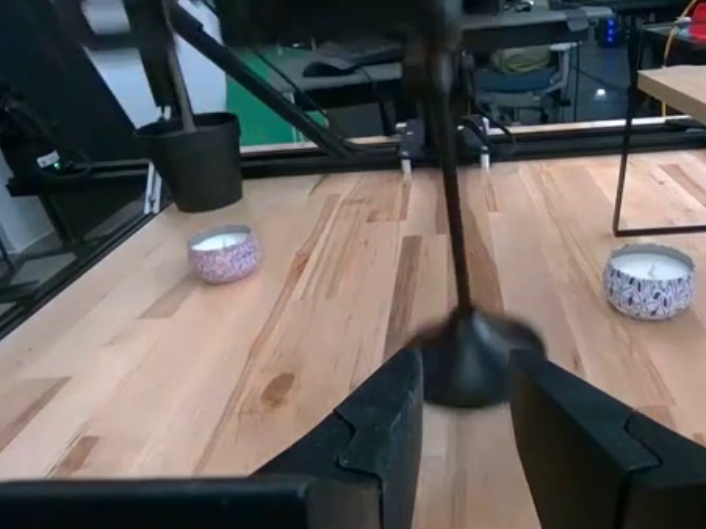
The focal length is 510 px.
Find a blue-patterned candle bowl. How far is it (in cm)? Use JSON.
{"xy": [647, 269], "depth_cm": 36.7}
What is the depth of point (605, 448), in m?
0.064
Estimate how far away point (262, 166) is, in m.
0.729
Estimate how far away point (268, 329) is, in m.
0.391
